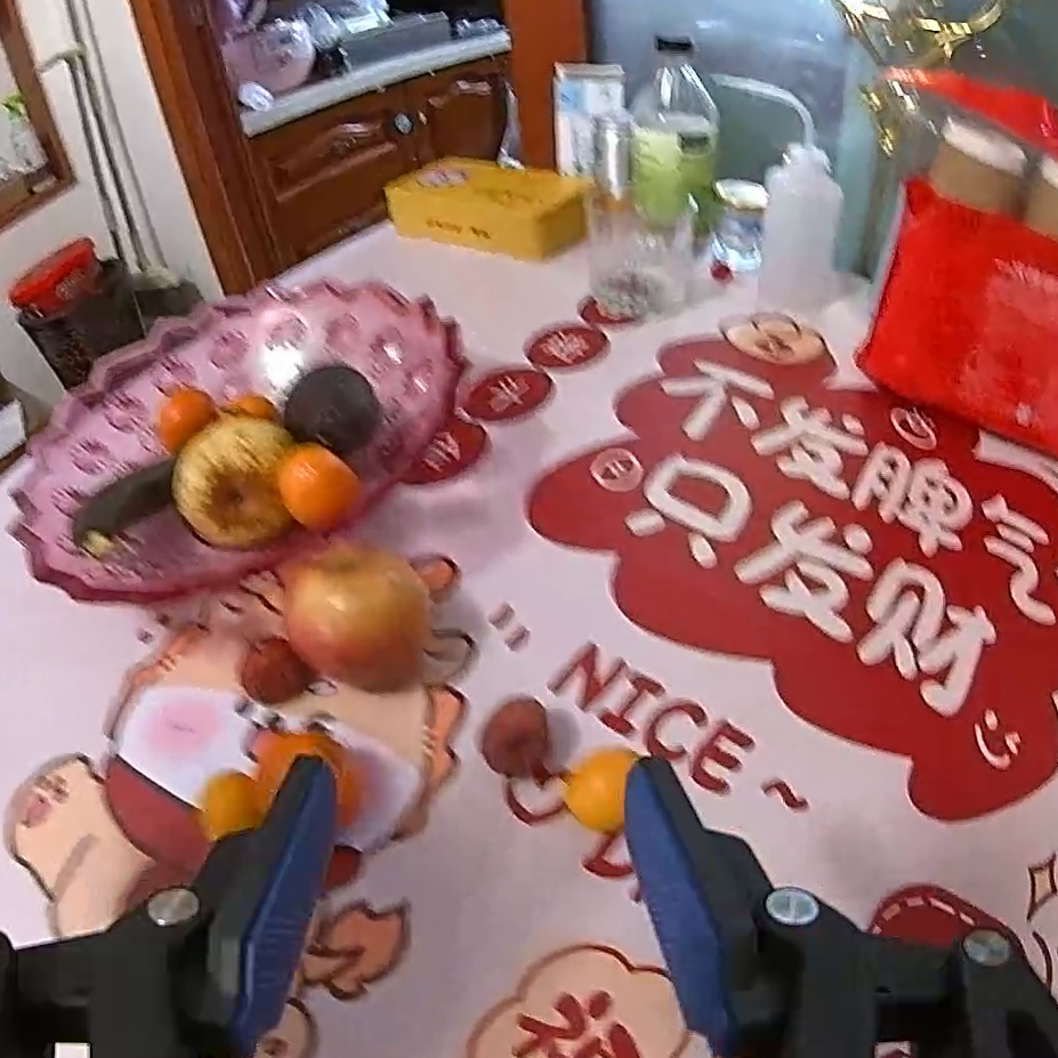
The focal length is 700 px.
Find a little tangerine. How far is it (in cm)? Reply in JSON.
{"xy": [315, 481], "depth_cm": 32.5}
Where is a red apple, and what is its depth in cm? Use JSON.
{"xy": [360, 614], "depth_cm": 28.1}
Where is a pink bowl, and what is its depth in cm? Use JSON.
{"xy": [258, 341], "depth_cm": 44.7}
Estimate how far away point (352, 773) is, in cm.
29.4
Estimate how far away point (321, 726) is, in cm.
31.1
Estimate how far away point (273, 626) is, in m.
0.349
